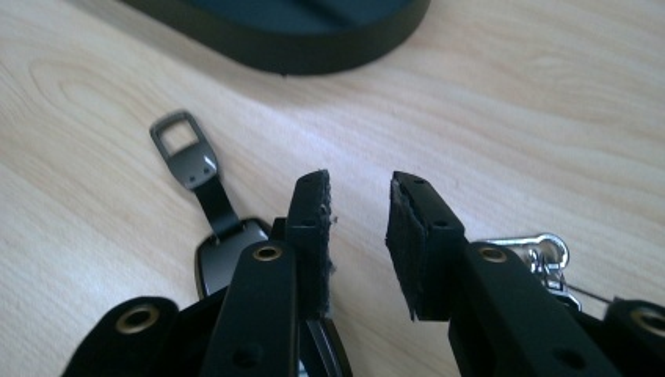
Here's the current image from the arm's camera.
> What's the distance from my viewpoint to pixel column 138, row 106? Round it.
17 cm or so.
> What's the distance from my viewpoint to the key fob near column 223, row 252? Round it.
13 cm or so.
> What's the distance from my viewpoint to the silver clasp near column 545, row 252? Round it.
14 cm or so.
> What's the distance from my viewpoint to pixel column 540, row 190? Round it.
16 cm or so.
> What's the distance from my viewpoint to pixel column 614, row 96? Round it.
18 cm or so.
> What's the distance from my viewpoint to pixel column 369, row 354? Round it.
13 cm or so.
